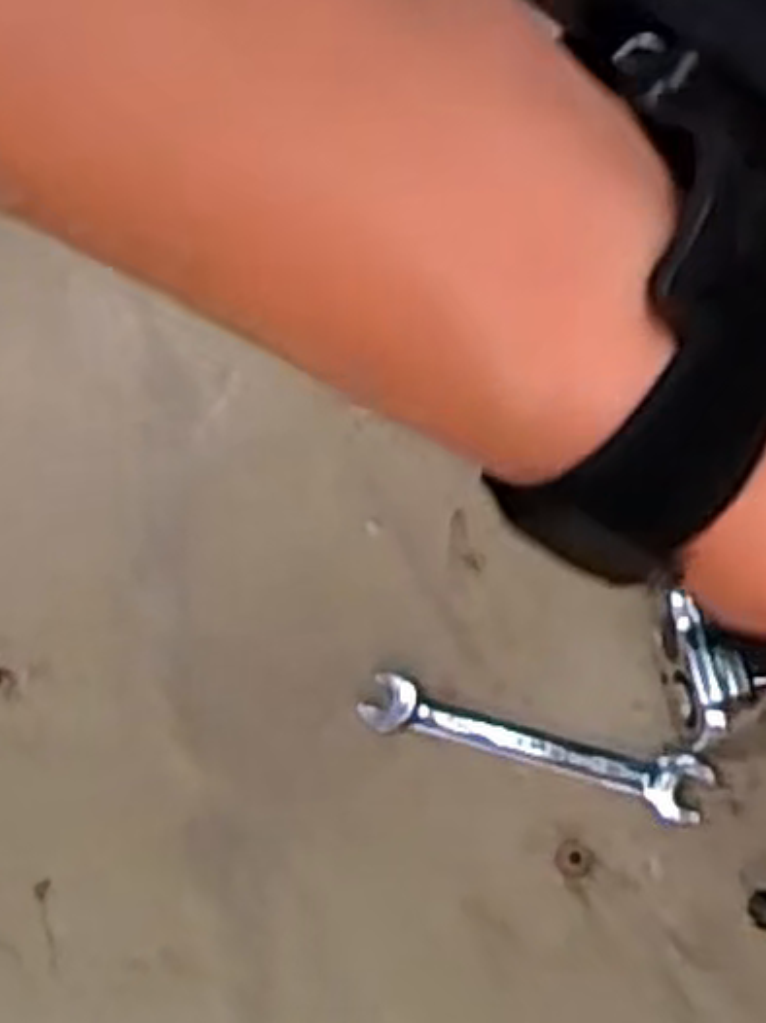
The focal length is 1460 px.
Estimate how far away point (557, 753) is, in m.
0.539
